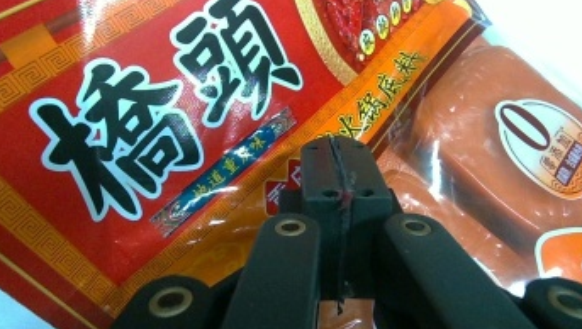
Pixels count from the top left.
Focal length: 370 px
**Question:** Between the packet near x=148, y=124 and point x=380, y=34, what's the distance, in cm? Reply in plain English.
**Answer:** Going straight from the packet near x=148, y=124 to point x=380, y=34 covers 9.0 centimeters.

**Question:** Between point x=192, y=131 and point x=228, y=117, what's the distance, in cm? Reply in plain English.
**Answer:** Going straight from point x=192, y=131 to point x=228, y=117 covers 1.2 centimeters.

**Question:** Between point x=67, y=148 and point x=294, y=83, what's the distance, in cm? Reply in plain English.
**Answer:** Going straight from point x=67, y=148 to point x=294, y=83 covers 6.9 centimeters.

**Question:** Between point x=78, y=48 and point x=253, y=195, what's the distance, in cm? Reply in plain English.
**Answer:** Going straight from point x=78, y=48 to point x=253, y=195 covers 6.3 centimeters.

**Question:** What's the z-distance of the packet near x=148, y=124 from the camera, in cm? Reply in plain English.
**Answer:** Along the camera's viewing axis, the packet near x=148, y=124 is 10.4 centimeters out.

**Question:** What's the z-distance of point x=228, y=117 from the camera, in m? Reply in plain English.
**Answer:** Point x=228, y=117 appears at a camera distance of 0.114 meters.

